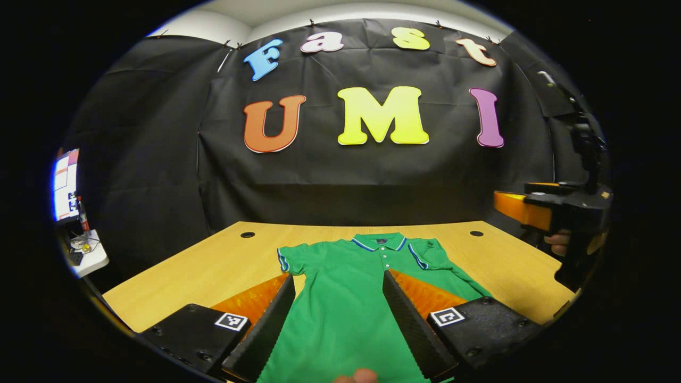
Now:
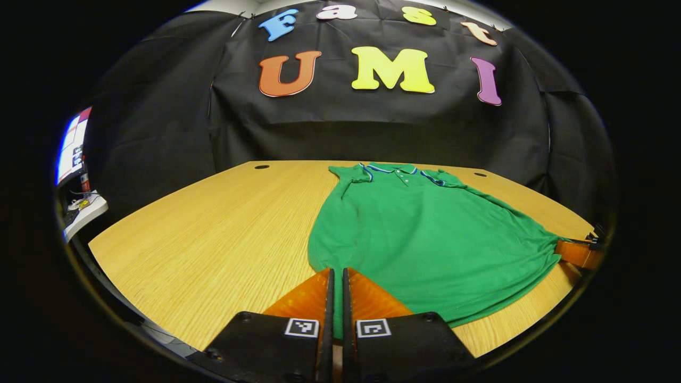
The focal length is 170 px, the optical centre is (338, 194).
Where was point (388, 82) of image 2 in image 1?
[377, 134]
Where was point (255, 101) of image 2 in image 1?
[240, 157]
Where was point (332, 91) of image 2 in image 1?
[318, 147]
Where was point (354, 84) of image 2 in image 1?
[340, 139]
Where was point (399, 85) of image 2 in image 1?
[389, 137]
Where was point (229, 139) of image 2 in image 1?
[219, 195]
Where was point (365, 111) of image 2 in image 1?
[353, 171]
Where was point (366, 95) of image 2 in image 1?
[354, 151]
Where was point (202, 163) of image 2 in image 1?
[196, 216]
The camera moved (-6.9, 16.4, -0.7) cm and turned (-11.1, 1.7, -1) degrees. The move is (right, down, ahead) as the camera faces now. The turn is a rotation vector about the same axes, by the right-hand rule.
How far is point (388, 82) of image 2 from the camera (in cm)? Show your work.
Match in image 1: (377, 134)
Lens distortion: too large to triangulate
Estimated depth: about 53.4 cm
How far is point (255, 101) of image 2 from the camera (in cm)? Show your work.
Match in image 1: (240, 157)
Lens distortion: too large to triangulate
Estimated depth: about 60.4 cm
